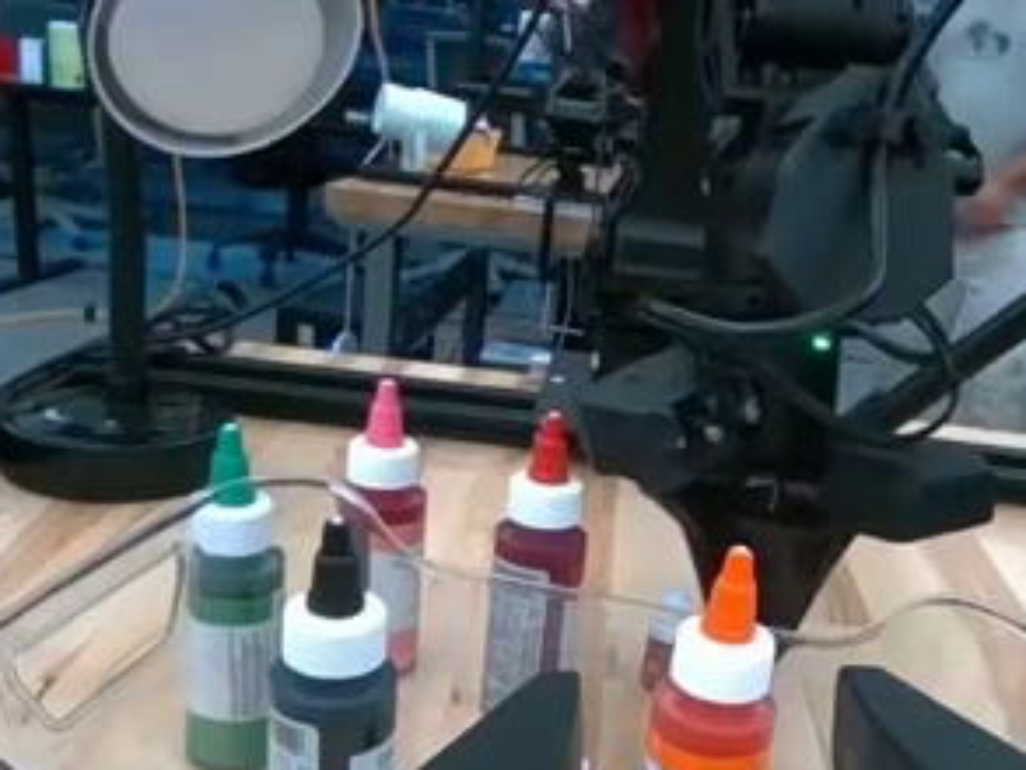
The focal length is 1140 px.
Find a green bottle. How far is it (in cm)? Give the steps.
Position in the image: (236, 568)
Edge pixels: (187, 598), (281, 598)
Apparent size = 281 - 187 = 94 px
True size: about 3.0 cm
Distance from the camera = focal length * true size / apparent size = 1140 * 3.0 / 94 = 36.4 cm
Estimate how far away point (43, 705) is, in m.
0.420
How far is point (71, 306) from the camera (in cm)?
395.2
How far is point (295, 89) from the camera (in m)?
0.545
